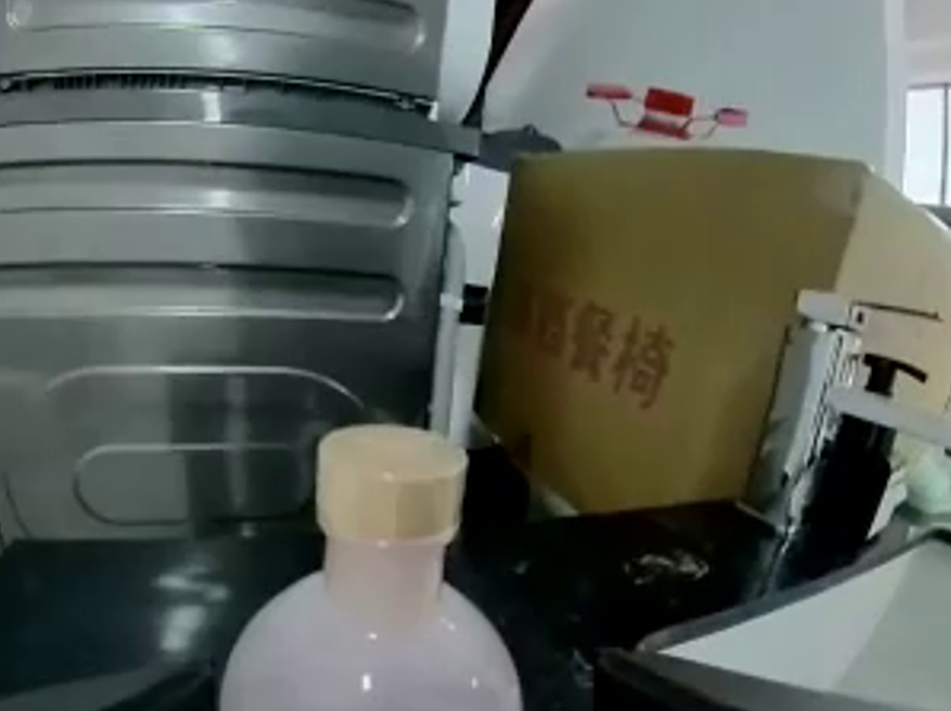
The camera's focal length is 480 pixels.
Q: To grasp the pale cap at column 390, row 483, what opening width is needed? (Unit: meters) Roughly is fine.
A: 0.03 m.
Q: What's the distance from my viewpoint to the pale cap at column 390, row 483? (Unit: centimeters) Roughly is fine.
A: 10 cm.
